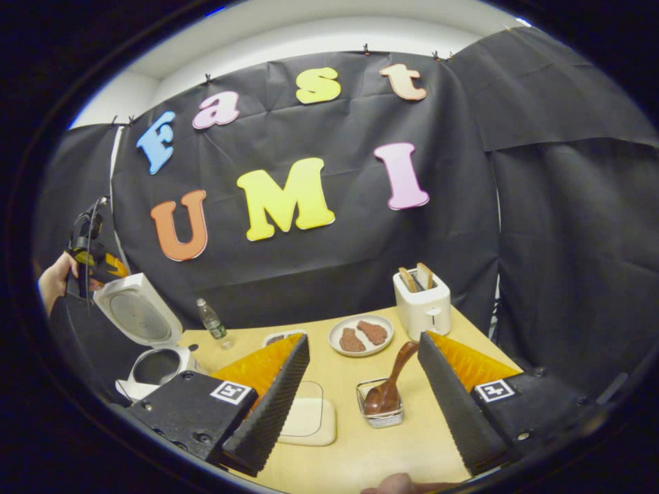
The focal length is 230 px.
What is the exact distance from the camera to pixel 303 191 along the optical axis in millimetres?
847

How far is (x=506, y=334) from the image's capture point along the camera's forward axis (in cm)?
82.6

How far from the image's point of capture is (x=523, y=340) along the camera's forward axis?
676mm

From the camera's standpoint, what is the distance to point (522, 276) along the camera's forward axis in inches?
28.20

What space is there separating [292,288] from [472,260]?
84.1 centimetres

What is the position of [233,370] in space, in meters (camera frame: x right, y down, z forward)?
(-0.052, 0.070, 0.088)

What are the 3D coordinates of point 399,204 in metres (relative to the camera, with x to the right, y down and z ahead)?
(0.277, -0.198, 0.843)

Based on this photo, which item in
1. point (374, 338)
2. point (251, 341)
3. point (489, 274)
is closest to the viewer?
point (374, 338)

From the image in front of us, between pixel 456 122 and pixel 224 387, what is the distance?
47.90 inches

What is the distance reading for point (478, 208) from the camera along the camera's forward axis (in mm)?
845

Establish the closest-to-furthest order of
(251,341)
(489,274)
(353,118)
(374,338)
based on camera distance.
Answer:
1. (374,338)
2. (251,341)
3. (353,118)
4. (489,274)

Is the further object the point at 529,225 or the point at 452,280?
the point at 452,280

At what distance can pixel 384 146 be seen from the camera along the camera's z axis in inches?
31.92

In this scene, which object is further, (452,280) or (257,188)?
(452,280)

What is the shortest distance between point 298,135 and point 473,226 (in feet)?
2.982

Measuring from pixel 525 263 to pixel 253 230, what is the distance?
1.192 meters

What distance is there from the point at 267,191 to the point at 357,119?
0.520 metres

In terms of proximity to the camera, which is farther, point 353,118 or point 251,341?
point 353,118

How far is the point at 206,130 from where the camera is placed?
2.474 ft

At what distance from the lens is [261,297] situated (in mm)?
878

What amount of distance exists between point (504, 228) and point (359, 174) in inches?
29.44

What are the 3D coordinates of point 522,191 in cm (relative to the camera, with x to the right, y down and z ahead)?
(80.6, -28.2, 64.4)

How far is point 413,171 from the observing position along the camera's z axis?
82.1 cm
